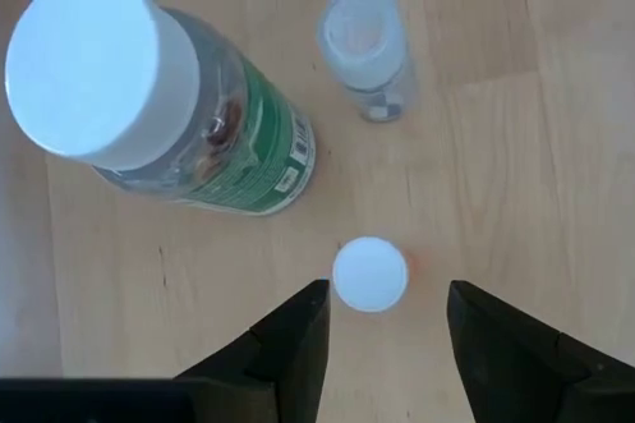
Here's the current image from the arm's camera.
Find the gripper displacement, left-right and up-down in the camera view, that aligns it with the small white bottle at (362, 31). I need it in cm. Left by 0.6cm, up by 7.4cm
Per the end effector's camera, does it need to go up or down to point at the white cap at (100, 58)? Up
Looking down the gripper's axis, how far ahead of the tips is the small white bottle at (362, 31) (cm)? 6.9cm
